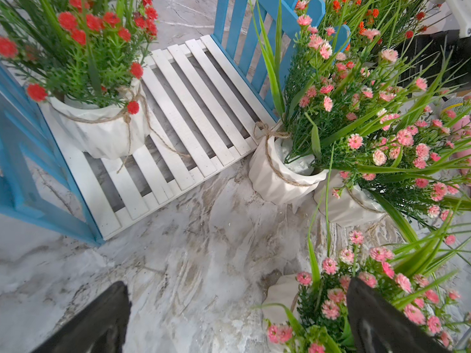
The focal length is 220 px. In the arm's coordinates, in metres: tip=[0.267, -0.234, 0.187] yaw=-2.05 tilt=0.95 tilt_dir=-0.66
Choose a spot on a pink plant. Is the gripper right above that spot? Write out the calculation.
Pink plant: pixel (402, 281)
Spot straight below the gripper: (200, 285)
Gap right in the image ≈ 0.114 m
Gap up in the image ≈ 0.003 m
Image right, in the arm's axes = (cos(yaw), sin(yaw)) = (cos(-2.05), sin(-2.05)) = (-0.461, -0.887)
Image up, in the arm's axes = (-sin(yaw), cos(yaw)) = (0.887, -0.461)
Move = gap right · image right + gap up · image up = 0.114 · (-0.461, -0.887) + 0.003 · (0.887, -0.461) = (-0.050, -0.103) m
New position = tip + move = (0.267, -0.234) + (-0.050, -0.103) = (0.217, -0.337) m
Length of the move = √((-0.050)² + (-0.103)²) = 0.114 m
Lined up (within 0.02 m)? 0.114 ≥ 0.02, so no
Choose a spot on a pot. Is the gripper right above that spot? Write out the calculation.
Pot: pixel (109, 139)
Spot straight below the gripper: (200, 285)
Gap right in the image ≈ -0.109 m
Gap up in the image ≈ 0.128 m
Image right, in the arm's axes = (cos(yaw), sin(yaw)) = (cos(-2.05), sin(-2.05)) = (-0.461, -0.887)
Image up, in the arm's axes = (-sin(yaw), cos(yaw)) = (0.887, -0.461)
Move = gap right · image right + gap up · image up = -0.109 · (-0.461, -0.887) + 0.128 · (0.887, -0.461) = (0.164, 0.038) m
New position = tip + move = (0.267, -0.234) + (0.164, 0.038) = (0.431, -0.196) m
Length of the move = √(0.164² + 0.038²) = 0.168 m
Lined up (within 0.02 m)? 0.168 ≥ 0.02, so no
